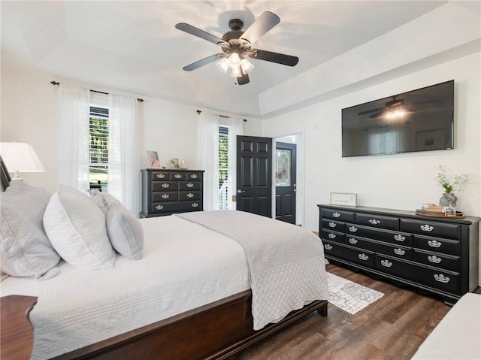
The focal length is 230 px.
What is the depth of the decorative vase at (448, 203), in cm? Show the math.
Opposite edges: (448, 192), (448, 211)
Actual size ≈ 20.2 cm
Apparent size = 211 - 192 = 19 px
Distance from the camera = focal length · actual size / apparent size = 230 · 20.2 / 19 = 244.5 cm
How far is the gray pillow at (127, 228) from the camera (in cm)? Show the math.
Opposite edges: (119, 203), (130, 259)
Actual size ≈ 32.7 cm
Apparent size = √((130 - 119)² + (259 - 203)²) = 57 px
Distance from the camera = focal length · actual size / apparent size = 230 · 32.7 / 57 = 131.9 cm
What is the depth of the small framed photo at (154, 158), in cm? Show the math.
Opposite edges: (151, 150), (155, 167)
Actual size ≈ 29.3 cm
Apparent size = √((155 - 151)² + (167 - 150)²) = 17 px
Distance from the camera = focal length · actual size / apparent size = 230 · 29.3 / 17 = 396.4 cm
